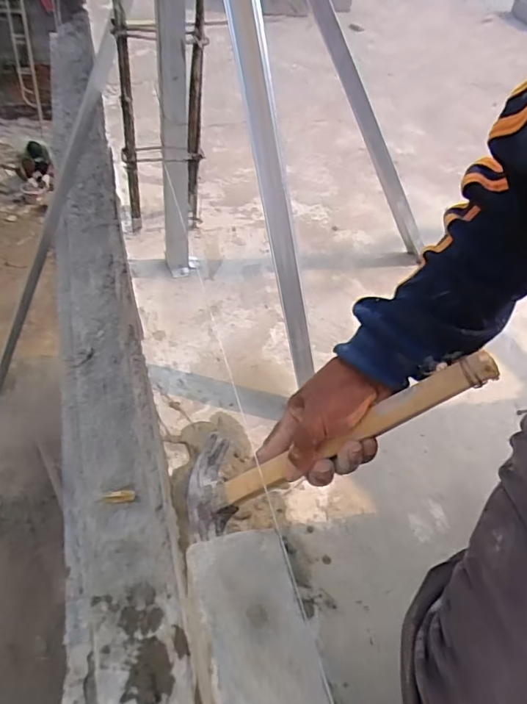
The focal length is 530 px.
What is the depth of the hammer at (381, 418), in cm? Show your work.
Edge pixels: (189, 519), (487, 351)
True span across the view ~ 30.0 cm
Span in the image = sqrt((487 - 189)**2 + (519 - 351)**2) = 342 px
Depth = focal length * true span / span in the image = 530 * 30.0 / 342 = 46.5 cm
